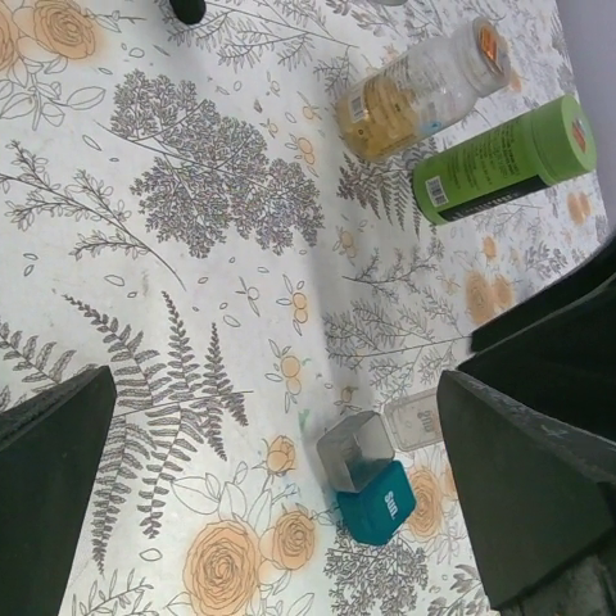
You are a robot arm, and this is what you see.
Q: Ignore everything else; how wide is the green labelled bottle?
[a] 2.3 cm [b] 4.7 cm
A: b
